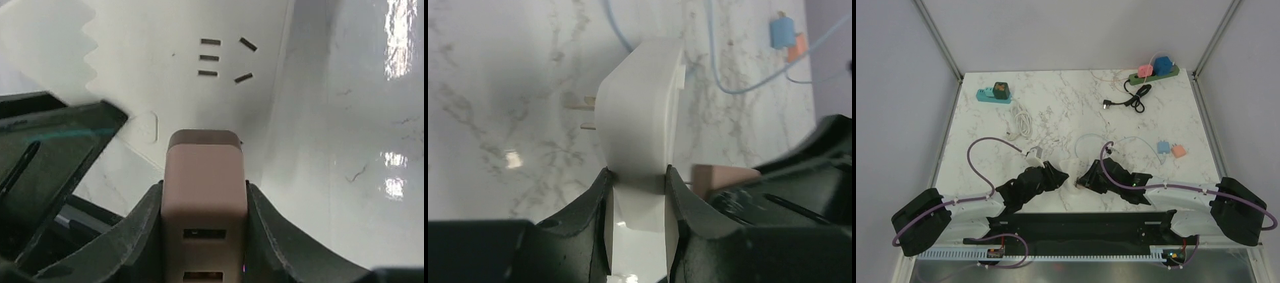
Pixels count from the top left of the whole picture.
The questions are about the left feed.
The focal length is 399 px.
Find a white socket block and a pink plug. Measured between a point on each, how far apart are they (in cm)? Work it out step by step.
White socket block: at (192, 4), depth: about 14.2 cm
Pink plug: at (204, 172), depth: about 12.4 cm
Offset across the image: about 5.8 cm
Depth offset = 14.2 - 12.4 = 1.8 cm
Total distance = sqrt(offset across the image^2 + depth offset^2) = sqrt(5.8^2 + 1.8^2) = 6.1 cm
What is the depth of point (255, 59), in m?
0.15
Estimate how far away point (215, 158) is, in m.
0.13
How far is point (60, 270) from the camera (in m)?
0.07
